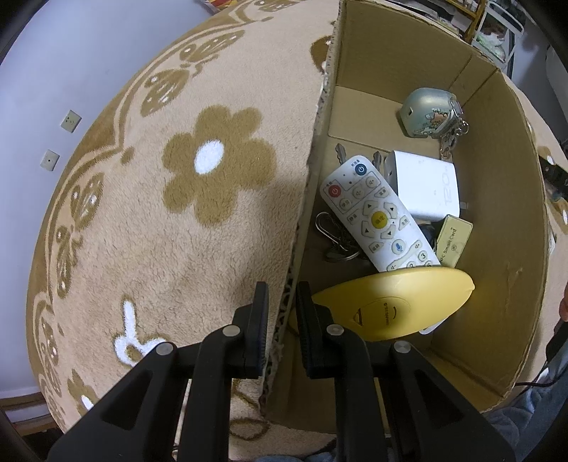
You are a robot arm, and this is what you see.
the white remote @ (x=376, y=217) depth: 13.6 centimetres
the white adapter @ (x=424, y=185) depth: 13.5 centimetres
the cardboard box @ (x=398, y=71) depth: 13.5 centimetres
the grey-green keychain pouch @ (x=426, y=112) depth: 12.8 centimetres
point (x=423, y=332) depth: 13.7 centimetres
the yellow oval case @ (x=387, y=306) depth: 12.8 centimetres
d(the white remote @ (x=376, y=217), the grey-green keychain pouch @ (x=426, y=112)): 10.2 centimetres
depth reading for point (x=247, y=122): 18.6 centimetres
